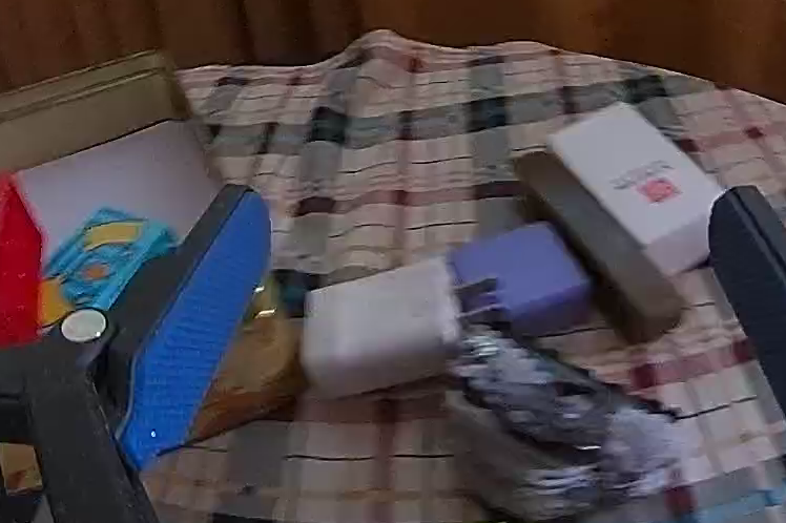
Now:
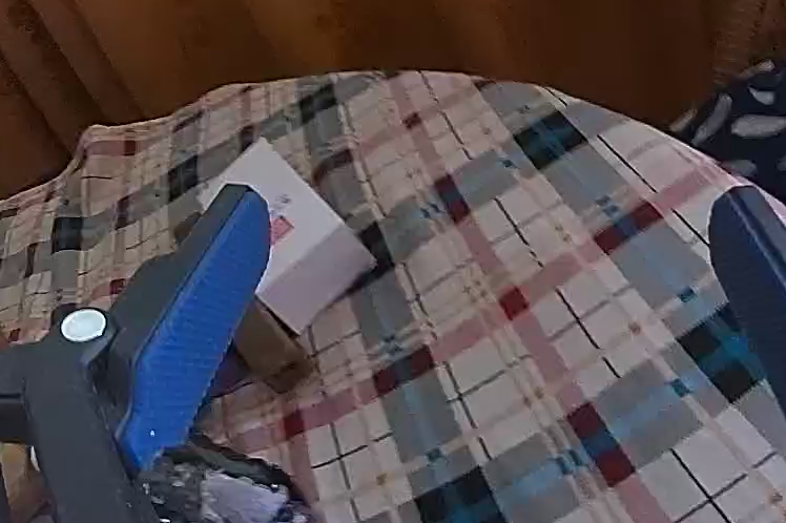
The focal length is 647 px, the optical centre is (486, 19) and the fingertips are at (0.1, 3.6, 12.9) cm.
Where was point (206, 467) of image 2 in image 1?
[611, 400]
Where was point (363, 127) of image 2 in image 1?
[702, 124]
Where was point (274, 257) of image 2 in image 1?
[654, 217]
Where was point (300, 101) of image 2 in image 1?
[624, 81]
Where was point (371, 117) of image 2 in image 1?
[710, 117]
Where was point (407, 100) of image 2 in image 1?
[745, 113]
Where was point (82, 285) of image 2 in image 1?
[347, 183]
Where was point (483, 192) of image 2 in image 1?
out of view
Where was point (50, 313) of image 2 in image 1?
[298, 201]
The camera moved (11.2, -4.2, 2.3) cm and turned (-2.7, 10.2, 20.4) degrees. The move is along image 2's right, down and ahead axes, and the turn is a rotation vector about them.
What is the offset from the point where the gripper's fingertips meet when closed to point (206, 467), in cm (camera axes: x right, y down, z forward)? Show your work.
Same point in image 1: (611, 400)
Lens distortion: too large to triangulate
Depth by eye ≈ 12.9 cm
Right of the camera ≈ -7.4 cm
Down from the camera ≈ 11.9 cm
From the fingertips = (right, down, depth) - fingertips = (-7.4, 11.9, 12.9) - (0.1, 3.6, 12.9) = (-7.5, 8.3, 0.0) cm
Between the fingers? no
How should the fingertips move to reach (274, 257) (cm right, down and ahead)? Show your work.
Same point in image 1: (654, 217)
Lens distortion: too large to triangulate
Depth by eye ≈ 20.0 cm
Right of the camera ≈ -7.1 cm
Down from the camera ≈ 8.1 cm
From the fingertips = (right, down, depth) - fingertips = (-7.1, 8.1, 20.0) - (0.1, 3.6, 12.9) = (-7.2, 4.5, 7.1) cm
Between the fingers? no
